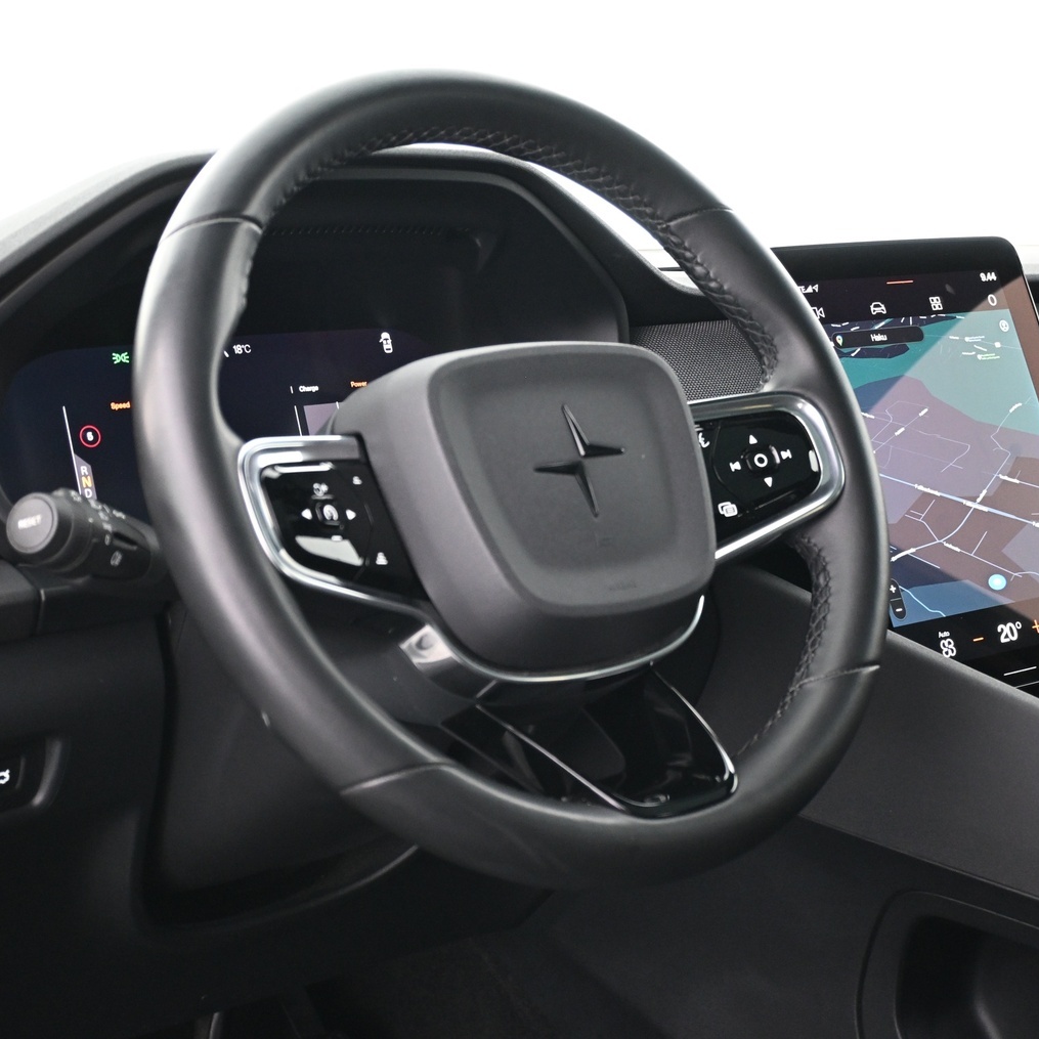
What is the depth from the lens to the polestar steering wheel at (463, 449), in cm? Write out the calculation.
Edge pixels: (515, 84), (515, 882)
True size parallel to the image plane ≈ 34.4 cm
Size in pixels = 882 − 84 = 798 px
Focal length ≈ 1890 px
Depth = focal length × true size ÷ size in pixels = 1890 × 34.4 ÷ 798 = 81.5 cm
